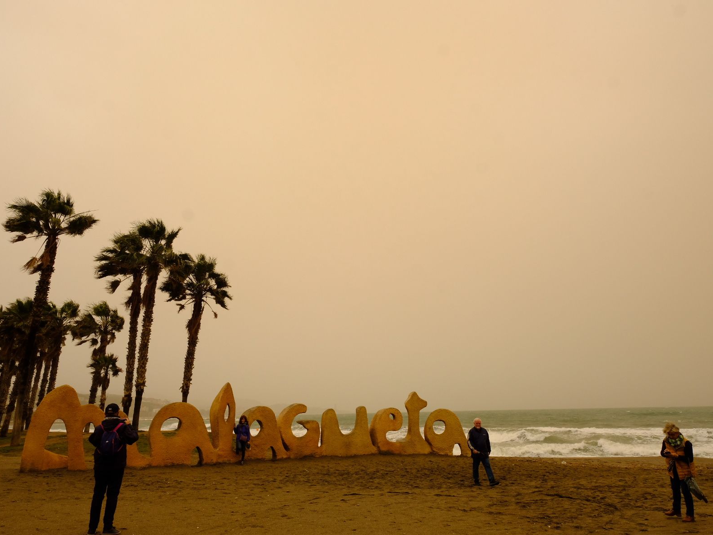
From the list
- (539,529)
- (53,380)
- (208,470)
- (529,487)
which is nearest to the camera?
(539,529)

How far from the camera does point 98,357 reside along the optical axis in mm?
32432

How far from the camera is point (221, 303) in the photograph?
82.9 feet

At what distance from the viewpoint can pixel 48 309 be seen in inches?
1056

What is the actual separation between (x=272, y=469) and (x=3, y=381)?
92.8 ft

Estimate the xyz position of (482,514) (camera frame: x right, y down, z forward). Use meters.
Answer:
(2.20, 4.35, 8.01)

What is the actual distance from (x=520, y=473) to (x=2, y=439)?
90.7ft

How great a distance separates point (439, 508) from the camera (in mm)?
8510

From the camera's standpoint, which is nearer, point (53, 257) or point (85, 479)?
point (85, 479)

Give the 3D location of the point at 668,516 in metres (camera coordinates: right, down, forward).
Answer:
(5.43, 4.34, 8.01)

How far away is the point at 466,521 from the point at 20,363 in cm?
2083

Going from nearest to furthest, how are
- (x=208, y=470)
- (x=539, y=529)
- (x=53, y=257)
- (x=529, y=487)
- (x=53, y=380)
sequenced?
(x=539, y=529) → (x=529, y=487) → (x=208, y=470) → (x=53, y=257) → (x=53, y=380)

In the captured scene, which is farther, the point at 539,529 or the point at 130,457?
the point at 130,457

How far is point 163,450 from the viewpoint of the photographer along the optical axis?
13300 millimetres

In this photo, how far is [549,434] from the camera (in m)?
35.3

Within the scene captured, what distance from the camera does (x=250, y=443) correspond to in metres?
14.7

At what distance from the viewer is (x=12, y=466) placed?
1310 centimetres

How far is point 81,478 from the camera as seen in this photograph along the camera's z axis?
36.3 feet

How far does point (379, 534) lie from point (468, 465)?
8.93m

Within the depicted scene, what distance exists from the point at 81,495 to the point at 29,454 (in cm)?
395

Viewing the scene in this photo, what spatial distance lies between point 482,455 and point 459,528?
13.7 feet

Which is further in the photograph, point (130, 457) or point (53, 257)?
point (53, 257)

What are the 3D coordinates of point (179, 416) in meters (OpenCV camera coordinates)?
(-5.40, 4.54, 13.72)
